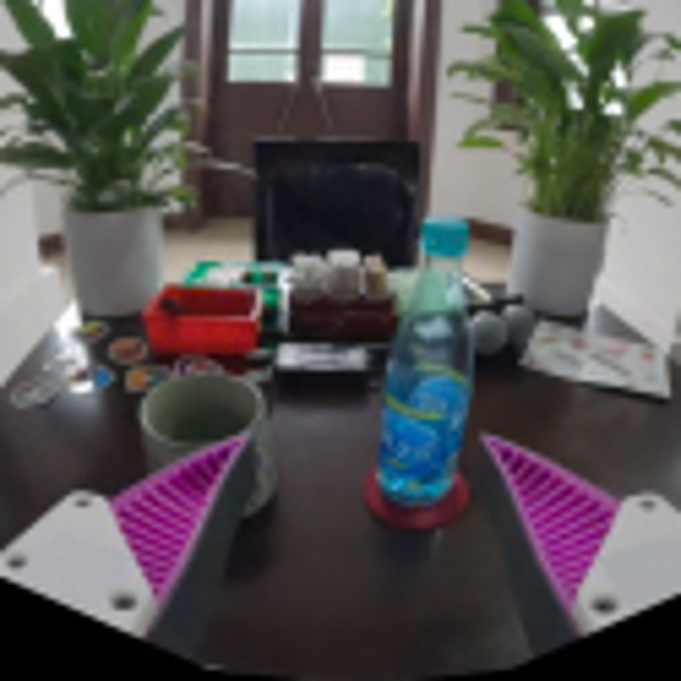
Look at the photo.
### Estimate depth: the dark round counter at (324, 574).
From the lens, the dark round counter at (324, 574) is about 12.6 in away.

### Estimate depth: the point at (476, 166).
From the lens, the point at (476, 166) is about 128.9 in away.

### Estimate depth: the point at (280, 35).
From the lens, the point at (280, 35) is about 121.1 in away.

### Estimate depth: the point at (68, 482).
From the lens, the point at (68, 482) is about 14.4 in away.

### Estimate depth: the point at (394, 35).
From the lens, the point at (394, 35) is about 120.6 in away.

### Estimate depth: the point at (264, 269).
From the lens, the point at (264, 269) is about 27.3 in away.

